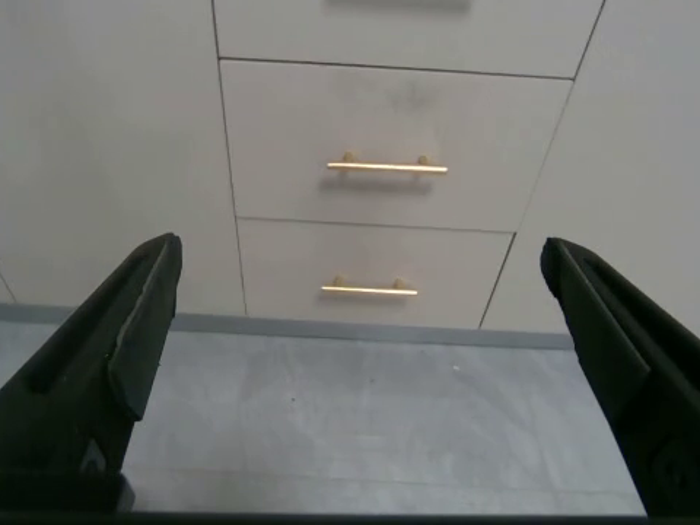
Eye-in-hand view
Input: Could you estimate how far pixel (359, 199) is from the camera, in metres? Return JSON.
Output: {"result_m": 0.591}
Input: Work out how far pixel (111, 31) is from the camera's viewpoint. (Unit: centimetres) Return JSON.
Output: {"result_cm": 46.0}
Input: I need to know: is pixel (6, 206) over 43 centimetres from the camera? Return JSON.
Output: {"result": true}
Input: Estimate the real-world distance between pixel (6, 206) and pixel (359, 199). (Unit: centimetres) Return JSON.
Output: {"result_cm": 45.7}
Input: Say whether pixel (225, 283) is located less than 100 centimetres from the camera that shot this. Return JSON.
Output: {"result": true}
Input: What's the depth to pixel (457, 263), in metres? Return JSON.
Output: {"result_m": 0.661}
